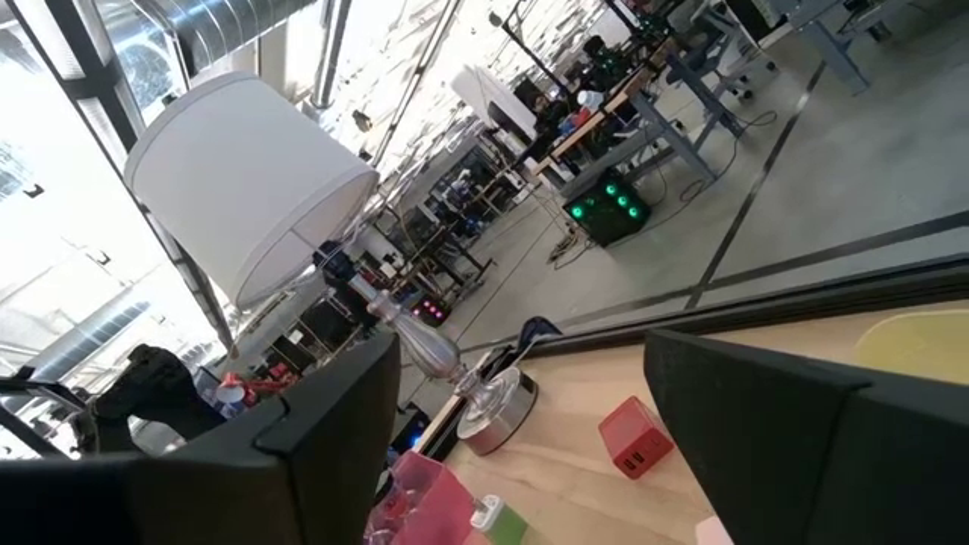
From the hand's current position, the red plug block is to the right.
The forward offset of the red plug block from the gripper's fingertips along the approach axis is 0.22 m.
In the camera picture, the jaws need to travel toward the red plug block by going down.
